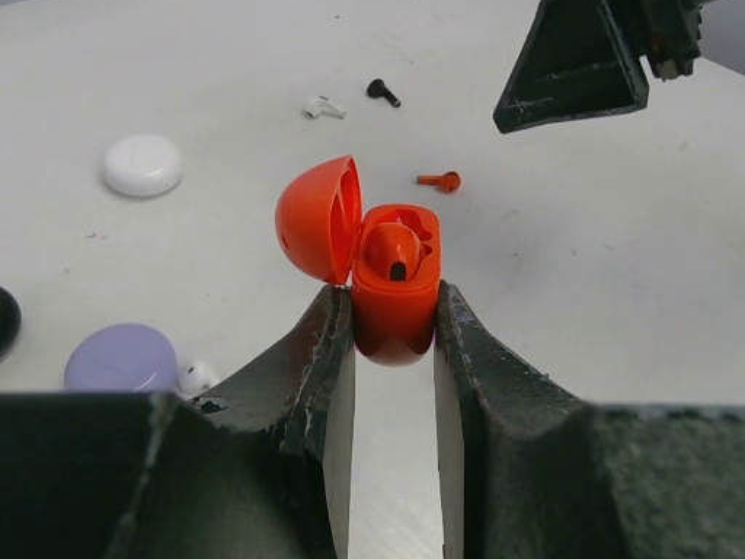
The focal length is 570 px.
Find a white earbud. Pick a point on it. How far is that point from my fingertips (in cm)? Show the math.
Where the fingertips would meet: at (396, 299), depth ≈ 14.9 cm
White earbud: at (197, 377), depth ≈ 27.9 cm
Forward = object depth − fingertip depth = 27.9 − 14.9 = 13.0 cm
Right of the fingertips ≈ -9.8 cm
Down from the fingertips ≈ 5.5 cm
Distance = √(forward² + right² + down²) = √(13.0² + (-9.8)² + 5.5²) = 17.2 cm
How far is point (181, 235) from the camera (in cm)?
34.9
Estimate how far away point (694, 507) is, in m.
0.030
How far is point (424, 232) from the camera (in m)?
0.139
